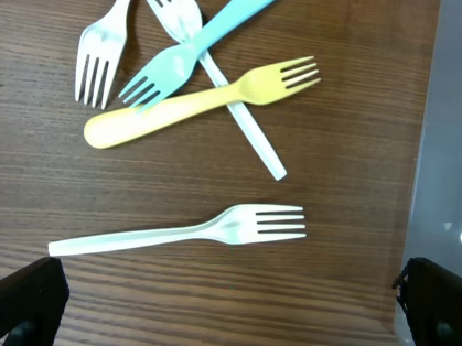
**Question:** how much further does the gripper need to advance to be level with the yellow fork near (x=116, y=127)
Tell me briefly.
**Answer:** 14.4 cm along the approach axis.

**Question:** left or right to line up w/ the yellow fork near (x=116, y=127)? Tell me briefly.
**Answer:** Confirmed: left.

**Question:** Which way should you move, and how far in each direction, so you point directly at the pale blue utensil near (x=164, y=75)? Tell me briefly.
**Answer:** Move the gripper 4.7 cm left and 1.3 cm up.

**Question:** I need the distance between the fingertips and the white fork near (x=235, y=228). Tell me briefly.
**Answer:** The fingertips are 14.7 cm from the white fork near (x=235, y=228).

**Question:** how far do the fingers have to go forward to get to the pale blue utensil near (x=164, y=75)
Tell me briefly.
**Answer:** 15.8 cm.

